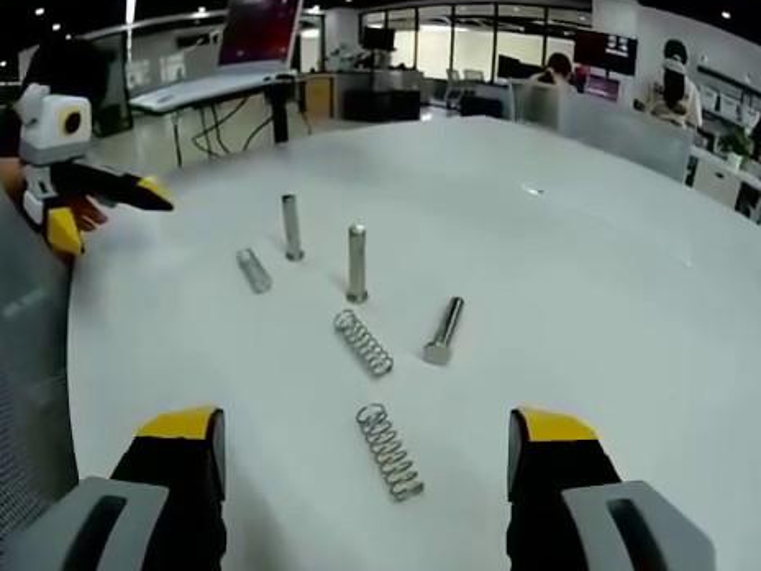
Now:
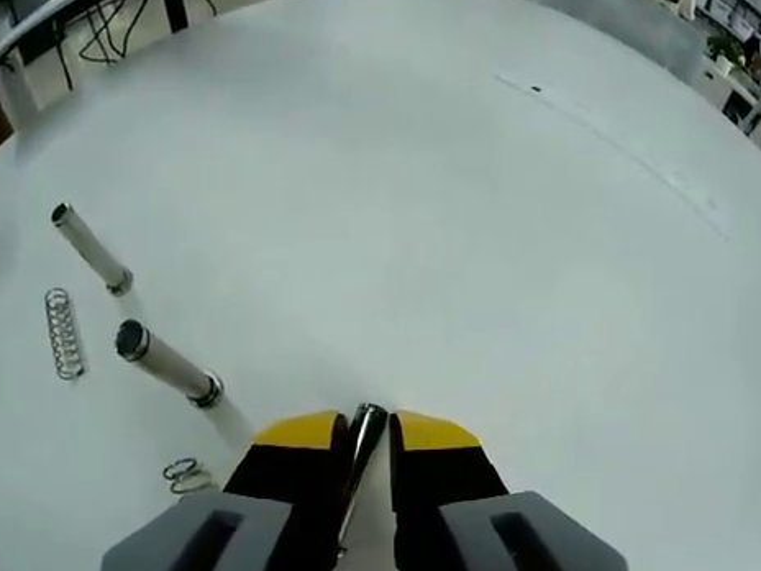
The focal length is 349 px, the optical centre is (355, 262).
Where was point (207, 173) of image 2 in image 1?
[345, 219]
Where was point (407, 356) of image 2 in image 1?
[466, 290]
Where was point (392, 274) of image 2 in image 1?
[456, 263]
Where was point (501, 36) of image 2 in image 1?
[522, 163]
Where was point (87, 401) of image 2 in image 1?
[271, 303]
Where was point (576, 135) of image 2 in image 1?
[566, 216]
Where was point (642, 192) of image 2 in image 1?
[610, 242]
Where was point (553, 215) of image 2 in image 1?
[544, 249]
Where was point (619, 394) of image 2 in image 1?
[590, 319]
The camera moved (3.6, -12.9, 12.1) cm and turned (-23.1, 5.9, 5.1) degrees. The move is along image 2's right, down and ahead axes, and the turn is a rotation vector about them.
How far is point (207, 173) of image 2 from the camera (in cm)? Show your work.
Match in image 1: (345, 219)
Lens distortion: too large to triangulate
Estimated depth ≈ 20.1 cm
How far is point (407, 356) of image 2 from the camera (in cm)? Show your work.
Match in image 1: (466, 290)
Lens distortion: small
Without the rotation = (466, 290) rotated by (23.1, -5.9, -5.1) degrees = (428, 137)
Disparity in y = 137 − 356 = -219 px
Pixels from centre = 137 − 262 = -125 px
Depth = (focal length × move down − pixels from centre × move ahead) ÷ disparity = (349 × (-12.9) − (-125) × 12.1) ÷ (-219) = (-4502.1 − (-1512.5)) ÷ (-219) = -2989.6 ÷ (-219) = 13.7 cm
